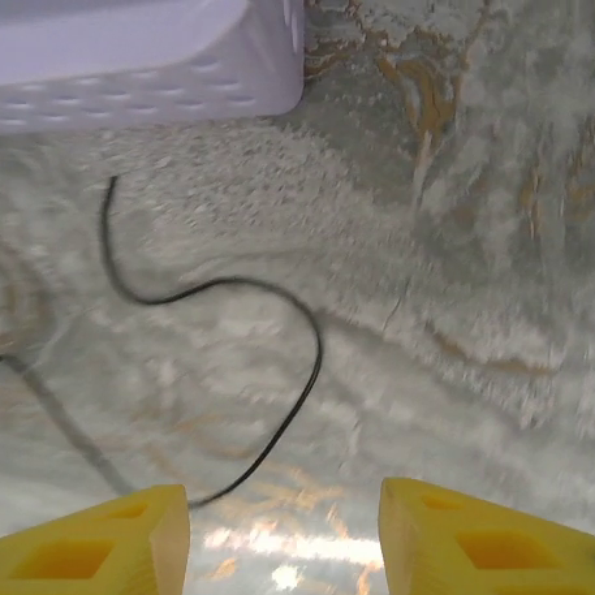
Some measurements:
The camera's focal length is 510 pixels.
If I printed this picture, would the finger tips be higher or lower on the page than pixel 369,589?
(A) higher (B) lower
A

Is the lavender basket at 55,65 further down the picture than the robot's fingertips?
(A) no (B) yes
A

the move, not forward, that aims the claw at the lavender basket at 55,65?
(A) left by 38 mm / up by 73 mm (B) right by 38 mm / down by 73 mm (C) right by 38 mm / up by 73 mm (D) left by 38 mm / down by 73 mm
A

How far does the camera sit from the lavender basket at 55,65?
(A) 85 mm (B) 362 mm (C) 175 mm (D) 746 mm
A

